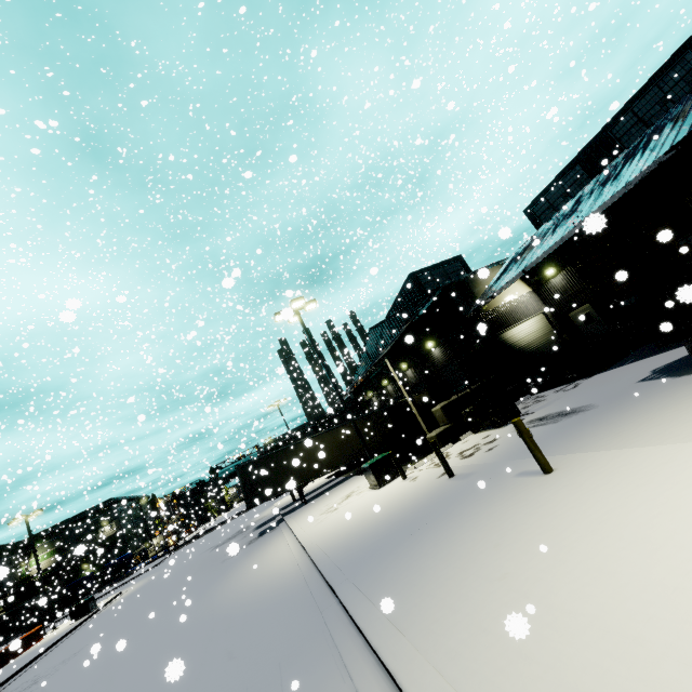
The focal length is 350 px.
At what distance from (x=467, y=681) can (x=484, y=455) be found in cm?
906

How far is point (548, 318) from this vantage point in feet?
73.6

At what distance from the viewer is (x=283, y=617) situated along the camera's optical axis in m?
7.59

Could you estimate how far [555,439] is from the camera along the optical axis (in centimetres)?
933

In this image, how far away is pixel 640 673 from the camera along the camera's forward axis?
2.51 meters

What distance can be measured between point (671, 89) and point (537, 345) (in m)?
13.6

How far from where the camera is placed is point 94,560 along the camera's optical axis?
209ft

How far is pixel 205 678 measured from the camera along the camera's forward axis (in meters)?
6.73

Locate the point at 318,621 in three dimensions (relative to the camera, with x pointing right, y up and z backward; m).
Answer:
(-0.53, -5.24, -6.59)

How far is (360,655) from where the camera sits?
4746mm

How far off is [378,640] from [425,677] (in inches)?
45.4

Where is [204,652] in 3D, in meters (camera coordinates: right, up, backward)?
(-3.28, -7.14, -8.05)

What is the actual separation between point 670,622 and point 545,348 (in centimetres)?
2147

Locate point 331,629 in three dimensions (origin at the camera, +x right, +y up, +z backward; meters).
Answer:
(-0.25, -4.81, -5.86)

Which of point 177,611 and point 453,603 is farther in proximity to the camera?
point 177,611

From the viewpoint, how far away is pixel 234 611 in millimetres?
9875

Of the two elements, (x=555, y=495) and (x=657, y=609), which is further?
(x=555, y=495)

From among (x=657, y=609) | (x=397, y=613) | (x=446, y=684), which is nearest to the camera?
(x=657, y=609)

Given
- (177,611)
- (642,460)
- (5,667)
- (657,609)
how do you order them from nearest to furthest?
(657,609)
(642,460)
(177,611)
(5,667)

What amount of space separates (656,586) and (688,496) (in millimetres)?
1590

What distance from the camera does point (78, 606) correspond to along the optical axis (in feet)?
90.5

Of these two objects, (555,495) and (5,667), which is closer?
(555,495)

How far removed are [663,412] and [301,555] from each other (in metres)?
10.9
